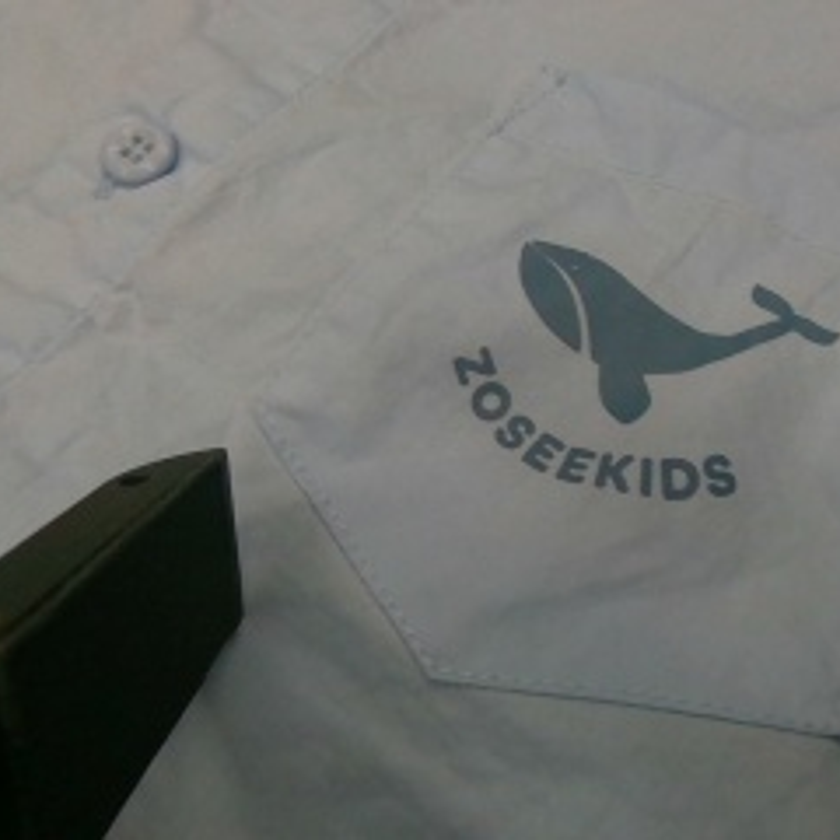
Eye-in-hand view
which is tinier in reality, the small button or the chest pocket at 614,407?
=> the small button
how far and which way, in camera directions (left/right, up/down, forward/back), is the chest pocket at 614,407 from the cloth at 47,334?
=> right 0.083 metres; down 0.011 metres; back 0.006 metres
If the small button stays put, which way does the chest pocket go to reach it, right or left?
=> left
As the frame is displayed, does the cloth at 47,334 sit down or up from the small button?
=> down
